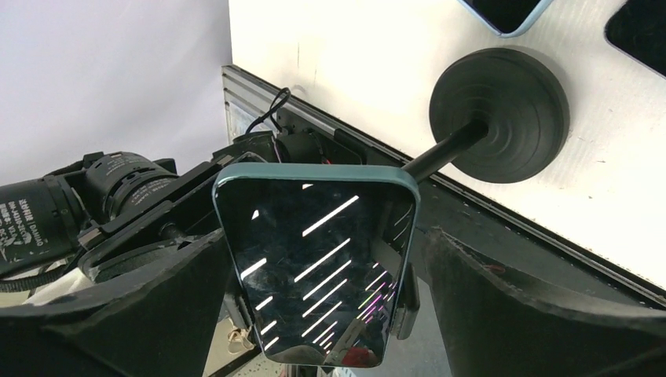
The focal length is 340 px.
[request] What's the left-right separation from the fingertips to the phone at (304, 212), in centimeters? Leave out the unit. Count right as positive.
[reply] -0.9
